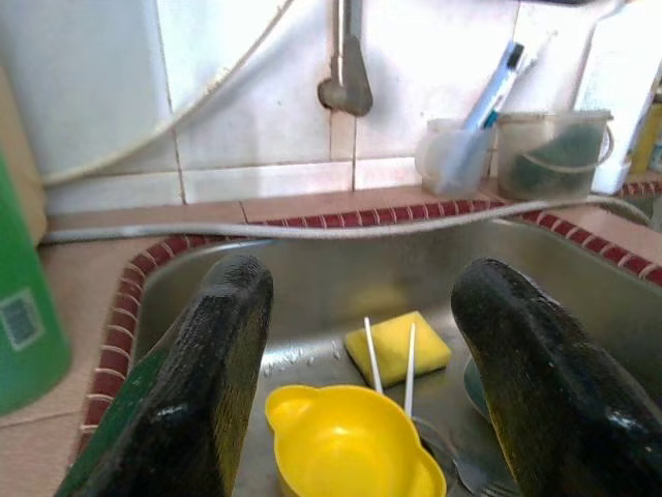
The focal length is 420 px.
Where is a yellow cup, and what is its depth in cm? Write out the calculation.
Position in the image: (352, 444)
Edges: (274, 441), (419, 441)
Size in the image = 419 - 274 = 145 px
Actual size: about 10.6 cm
Depth = focal length * actual size / size in the image = 420 * 10.6 / 145 = 30.7 cm
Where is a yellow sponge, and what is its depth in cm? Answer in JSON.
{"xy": [398, 347], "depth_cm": 44.4}
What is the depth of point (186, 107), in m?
0.386
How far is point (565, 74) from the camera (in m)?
0.527
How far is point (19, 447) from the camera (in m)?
0.180
